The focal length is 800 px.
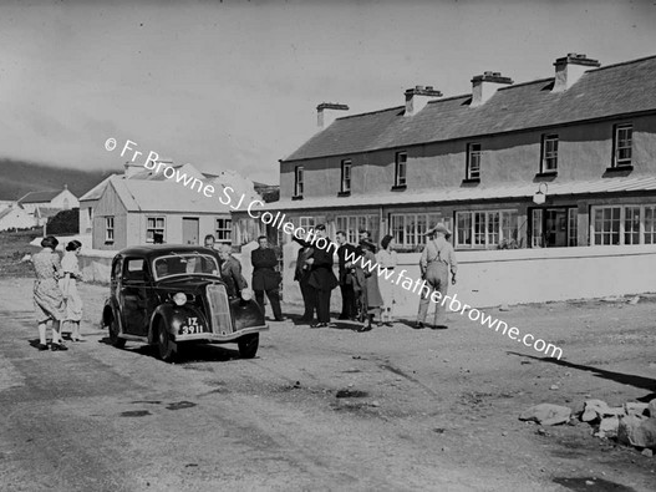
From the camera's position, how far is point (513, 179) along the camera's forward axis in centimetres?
3265

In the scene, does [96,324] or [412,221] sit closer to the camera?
[96,324]

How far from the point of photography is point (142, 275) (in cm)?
1282

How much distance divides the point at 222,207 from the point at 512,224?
73.2 ft

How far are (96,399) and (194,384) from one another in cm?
130

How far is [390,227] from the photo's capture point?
35852 mm

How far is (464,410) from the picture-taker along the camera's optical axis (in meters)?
8.40

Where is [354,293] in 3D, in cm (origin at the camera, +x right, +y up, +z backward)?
(54, -98, -1640)

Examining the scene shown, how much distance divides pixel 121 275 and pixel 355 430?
7.31 metres

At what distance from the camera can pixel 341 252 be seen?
51.9ft

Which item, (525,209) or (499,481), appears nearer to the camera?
(499,481)

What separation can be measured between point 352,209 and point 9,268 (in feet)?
60.4

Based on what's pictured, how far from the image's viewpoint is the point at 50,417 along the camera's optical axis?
7.89m

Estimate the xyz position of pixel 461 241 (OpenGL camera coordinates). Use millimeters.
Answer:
(5346, 200, -31893)

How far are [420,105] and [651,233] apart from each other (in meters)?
18.2

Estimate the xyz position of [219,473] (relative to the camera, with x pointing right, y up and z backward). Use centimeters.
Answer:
(-80, -169, -591)

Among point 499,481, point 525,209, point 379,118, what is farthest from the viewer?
point 379,118

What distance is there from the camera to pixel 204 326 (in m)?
11.6

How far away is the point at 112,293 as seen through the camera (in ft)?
45.7

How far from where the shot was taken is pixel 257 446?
22.0ft

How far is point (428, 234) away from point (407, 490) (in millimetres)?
10511

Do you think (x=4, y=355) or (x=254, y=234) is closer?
(x=4, y=355)

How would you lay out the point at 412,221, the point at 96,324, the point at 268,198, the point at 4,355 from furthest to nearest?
1. the point at 268,198
2. the point at 412,221
3. the point at 96,324
4. the point at 4,355
